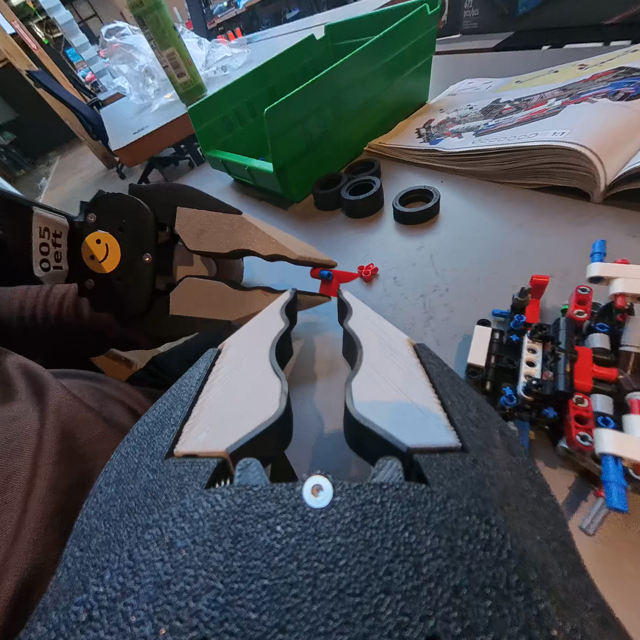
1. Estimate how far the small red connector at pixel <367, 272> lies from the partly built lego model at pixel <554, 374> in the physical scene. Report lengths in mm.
Approximately 141mm.
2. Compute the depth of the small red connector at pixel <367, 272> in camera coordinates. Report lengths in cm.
Approximately 22.8cm.
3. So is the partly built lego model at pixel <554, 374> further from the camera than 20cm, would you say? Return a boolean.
False
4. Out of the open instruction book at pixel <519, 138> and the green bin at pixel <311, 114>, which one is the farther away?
The green bin.
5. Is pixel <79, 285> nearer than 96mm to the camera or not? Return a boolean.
False
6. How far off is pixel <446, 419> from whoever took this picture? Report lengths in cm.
Approximately 7.0cm.
